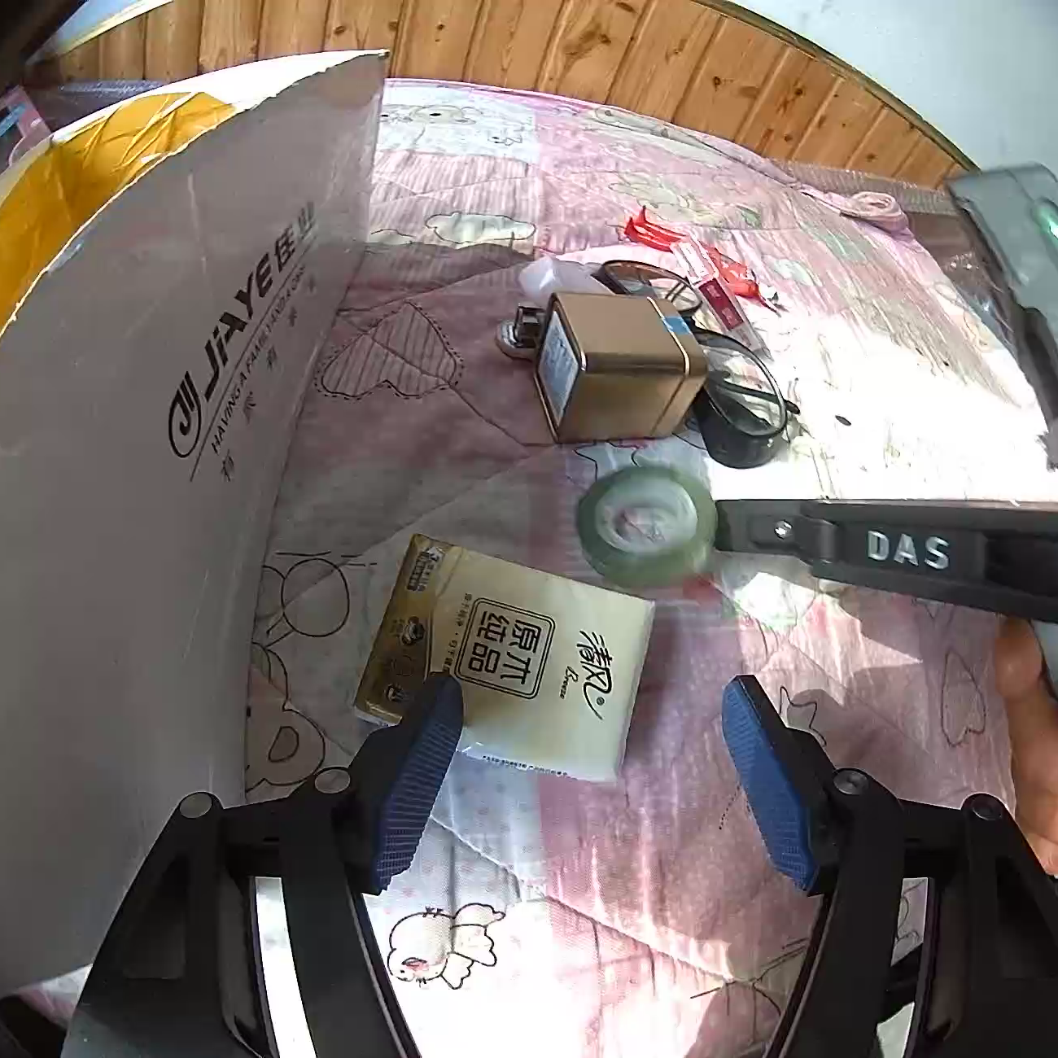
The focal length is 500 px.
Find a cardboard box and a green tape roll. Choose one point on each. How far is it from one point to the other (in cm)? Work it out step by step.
Cardboard box: pixel (621, 365), depth ≈ 16.6 cm
Green tape roll: pixel (648, 523), depth ≈ 17.3 cm
Difference in the image plane ≈ 5.6 cm
Depth difference = 17.3 − 16.6 = 0.7 cm
Distance = √(difference in the image plane² + depth difference²) = √(5.6² + 0.7²) = 5.6 cm
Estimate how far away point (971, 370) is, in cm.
42.9
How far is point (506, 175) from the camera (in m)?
0.305
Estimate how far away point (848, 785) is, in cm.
7.2
